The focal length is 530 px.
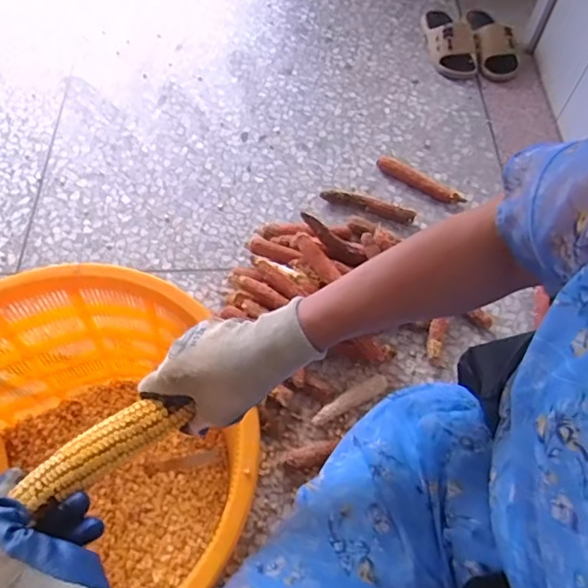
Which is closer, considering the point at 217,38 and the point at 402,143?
the point at 402,143

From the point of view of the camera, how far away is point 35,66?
1.482 metres

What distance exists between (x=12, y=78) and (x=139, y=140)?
0.442 meters

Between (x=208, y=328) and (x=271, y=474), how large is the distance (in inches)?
20.96

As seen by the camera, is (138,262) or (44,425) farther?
(138,262)

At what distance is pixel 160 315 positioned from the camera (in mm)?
719

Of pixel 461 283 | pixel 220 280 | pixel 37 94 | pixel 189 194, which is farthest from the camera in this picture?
pixel 37 94

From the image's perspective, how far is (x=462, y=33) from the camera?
54.27 inches

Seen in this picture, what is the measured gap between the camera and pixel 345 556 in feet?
1.241

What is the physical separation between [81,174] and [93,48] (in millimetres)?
469

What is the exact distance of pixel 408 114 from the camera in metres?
1.318

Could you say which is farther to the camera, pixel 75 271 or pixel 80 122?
pixel 80 122

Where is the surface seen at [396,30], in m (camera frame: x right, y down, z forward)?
(0.289, -0.741, 1.490)

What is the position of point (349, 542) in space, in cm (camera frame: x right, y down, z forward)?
(4.0, 18.1, 38.7)

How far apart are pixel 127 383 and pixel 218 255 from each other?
327 millimetres

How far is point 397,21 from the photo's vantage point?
1514 millimetres

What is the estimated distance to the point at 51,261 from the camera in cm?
110.5

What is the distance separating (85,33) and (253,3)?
0.483 m

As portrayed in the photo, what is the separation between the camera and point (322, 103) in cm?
134.3

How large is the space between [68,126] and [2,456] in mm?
801

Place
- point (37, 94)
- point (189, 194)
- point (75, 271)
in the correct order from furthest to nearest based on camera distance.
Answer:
point (37, 94) → point (189, 194) → point (75, 271)

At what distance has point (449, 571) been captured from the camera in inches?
15.33

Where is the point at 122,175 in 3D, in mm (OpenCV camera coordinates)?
(-393, -272, 1218)
